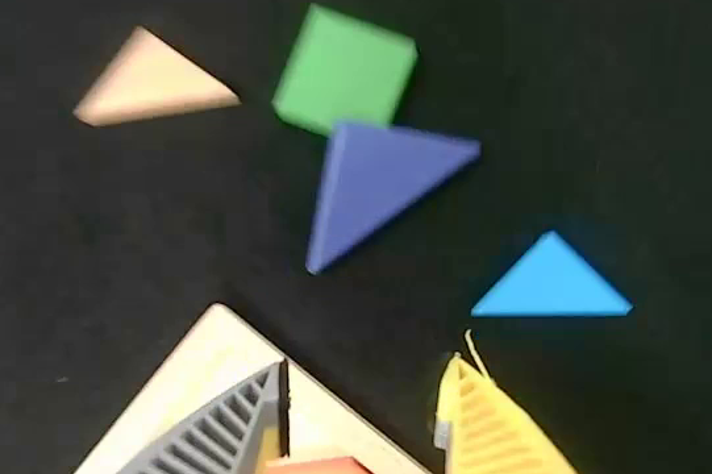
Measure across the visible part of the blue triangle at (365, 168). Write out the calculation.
Physical span ≈ 3.1 cm
Endpoints: (336, 128), (398, 213)
Span in the image = sqrt((398 - 336)^2 + (213 - 128)^2) = 105 px
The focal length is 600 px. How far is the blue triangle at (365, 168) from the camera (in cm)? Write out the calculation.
Depth = focal length * physical span / span in the image = 600 * 3.1 / 105 = 17.7 cm
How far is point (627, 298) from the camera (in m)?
0.177
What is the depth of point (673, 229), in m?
0.177
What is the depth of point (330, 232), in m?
0.176
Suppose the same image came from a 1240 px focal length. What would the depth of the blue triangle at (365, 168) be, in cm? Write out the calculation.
Depth = focal length * physical span / span in the image = 1240 * 3.1 / 105 = 36.6 cm
